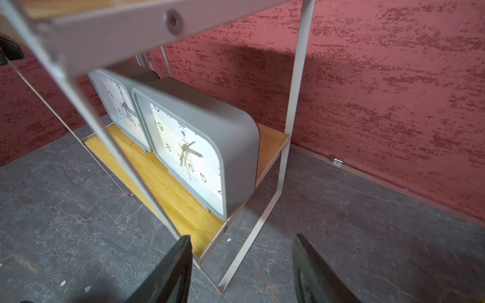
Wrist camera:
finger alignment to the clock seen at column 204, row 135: left 1.0 in and up 1.7 in
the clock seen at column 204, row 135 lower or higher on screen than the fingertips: higher
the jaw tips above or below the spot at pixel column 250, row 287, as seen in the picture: above
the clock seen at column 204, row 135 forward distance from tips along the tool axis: 1.8 in
